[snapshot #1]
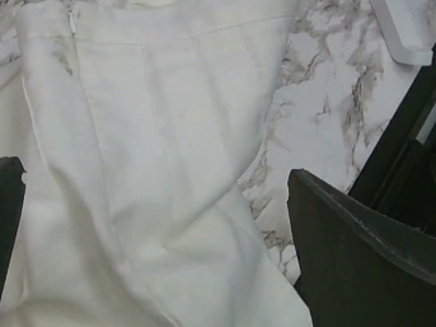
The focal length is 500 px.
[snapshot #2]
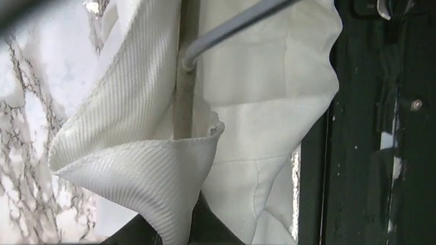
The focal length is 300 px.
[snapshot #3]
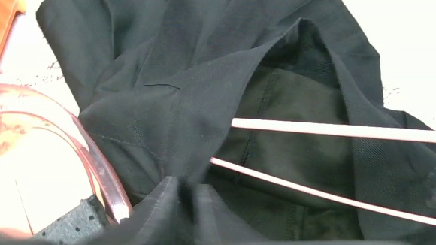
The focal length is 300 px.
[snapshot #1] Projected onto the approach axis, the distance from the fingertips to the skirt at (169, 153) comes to 4.1 in.
